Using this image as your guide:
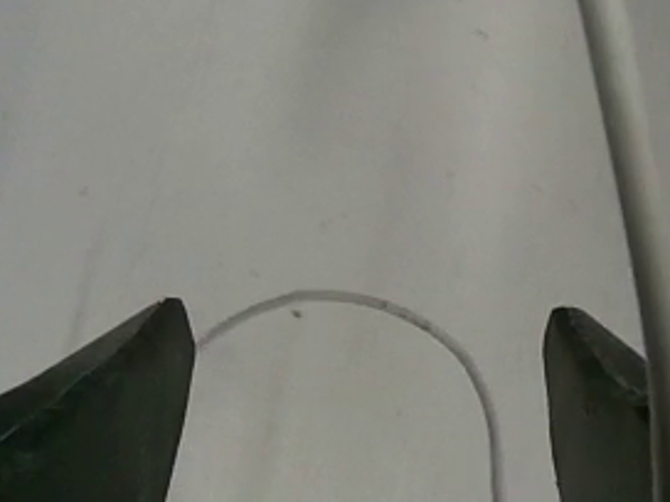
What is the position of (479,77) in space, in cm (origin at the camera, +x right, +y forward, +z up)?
(6.1, 39.9, 7.3)

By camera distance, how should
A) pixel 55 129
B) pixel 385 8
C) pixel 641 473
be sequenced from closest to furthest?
pixel 641 473 < pixel 55 129 < pixel 385 8

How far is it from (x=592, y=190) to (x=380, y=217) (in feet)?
0.314

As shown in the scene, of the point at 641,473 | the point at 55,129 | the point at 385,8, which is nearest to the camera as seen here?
the point at 641,473

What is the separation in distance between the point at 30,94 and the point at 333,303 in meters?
0.131

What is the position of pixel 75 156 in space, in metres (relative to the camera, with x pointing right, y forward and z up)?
(-0.091, 0.345, 0.034)

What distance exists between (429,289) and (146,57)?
0.137m

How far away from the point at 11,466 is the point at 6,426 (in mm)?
11

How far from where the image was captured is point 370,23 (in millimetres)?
392

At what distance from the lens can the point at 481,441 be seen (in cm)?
35.7

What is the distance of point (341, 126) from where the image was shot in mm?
376

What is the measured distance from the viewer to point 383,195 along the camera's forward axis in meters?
0.373

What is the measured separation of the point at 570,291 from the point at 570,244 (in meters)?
0.020

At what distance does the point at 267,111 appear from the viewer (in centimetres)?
36.9

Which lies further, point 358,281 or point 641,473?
point 358,281

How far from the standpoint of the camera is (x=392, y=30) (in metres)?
0.393

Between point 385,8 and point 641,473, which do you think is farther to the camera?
point 385,8

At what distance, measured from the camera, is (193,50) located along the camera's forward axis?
36.7 cm

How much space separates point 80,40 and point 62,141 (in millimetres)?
40

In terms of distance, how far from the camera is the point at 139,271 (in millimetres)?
341

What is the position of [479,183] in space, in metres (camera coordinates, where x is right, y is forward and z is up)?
(0.058, 0.386, 0.027)

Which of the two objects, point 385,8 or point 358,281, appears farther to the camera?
point 385,8

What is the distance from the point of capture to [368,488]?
1.121 ft
